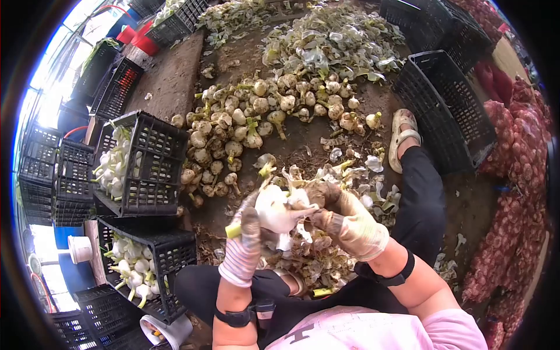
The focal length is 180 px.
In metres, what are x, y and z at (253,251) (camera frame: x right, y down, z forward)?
(-0.045, 0.094, 0.228)

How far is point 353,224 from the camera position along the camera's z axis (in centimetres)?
20.7

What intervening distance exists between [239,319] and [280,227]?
182mm

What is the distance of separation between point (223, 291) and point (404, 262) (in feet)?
0.948

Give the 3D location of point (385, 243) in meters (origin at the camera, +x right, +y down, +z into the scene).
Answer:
(0.137, 0.083, 0.210)

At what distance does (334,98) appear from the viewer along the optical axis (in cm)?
58.1

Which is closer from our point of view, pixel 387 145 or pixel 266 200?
pixel 266 200

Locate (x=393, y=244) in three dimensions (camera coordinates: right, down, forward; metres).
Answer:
(0.159, 0.092, 0.220)

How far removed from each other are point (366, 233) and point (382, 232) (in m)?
0.034

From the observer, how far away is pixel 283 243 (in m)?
0.506

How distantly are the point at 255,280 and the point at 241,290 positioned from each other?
0.190 meters

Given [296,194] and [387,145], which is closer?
[296,194]

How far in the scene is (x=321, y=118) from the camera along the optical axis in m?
0.639

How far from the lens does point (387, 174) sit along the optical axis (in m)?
0.583

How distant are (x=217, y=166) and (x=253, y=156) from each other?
0.469 ft

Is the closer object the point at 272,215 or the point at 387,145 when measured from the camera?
the point at 272,215

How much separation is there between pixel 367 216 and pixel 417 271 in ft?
0.528

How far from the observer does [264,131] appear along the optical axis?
631 millimetres

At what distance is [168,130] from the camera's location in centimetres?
44.9

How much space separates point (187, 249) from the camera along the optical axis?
0.537m

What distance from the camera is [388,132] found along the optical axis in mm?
597
